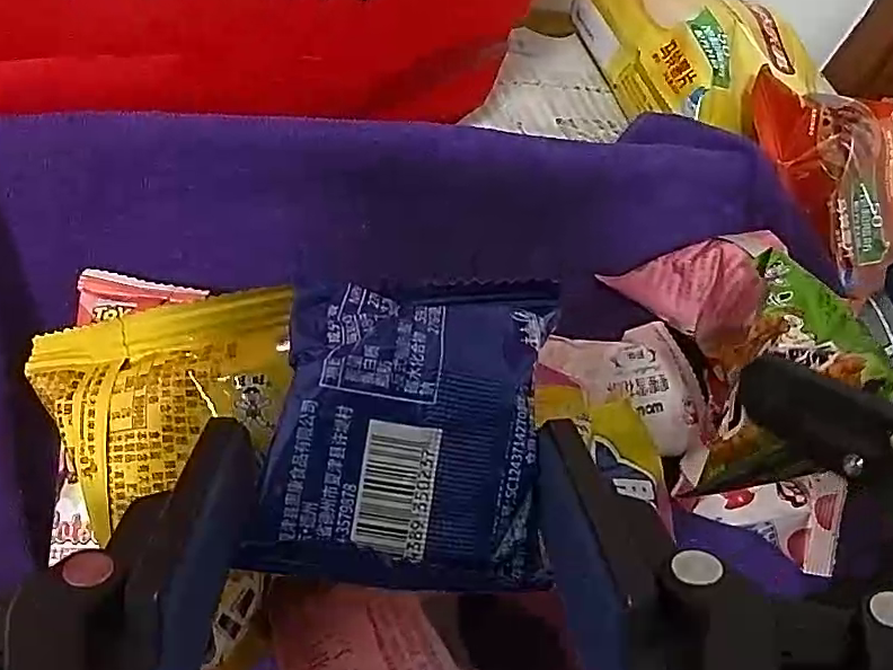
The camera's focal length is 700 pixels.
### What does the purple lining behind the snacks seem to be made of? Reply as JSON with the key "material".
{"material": "fabric"}

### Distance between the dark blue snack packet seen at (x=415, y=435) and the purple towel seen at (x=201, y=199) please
12.5 centimetres

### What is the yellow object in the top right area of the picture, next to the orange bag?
A yellow snack bag

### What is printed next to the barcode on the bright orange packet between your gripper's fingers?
The packet between my gripper's fingers is dark blue, not bright orange, and it has white Chinese text printed near the barcode.

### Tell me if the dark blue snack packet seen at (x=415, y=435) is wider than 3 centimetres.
yes

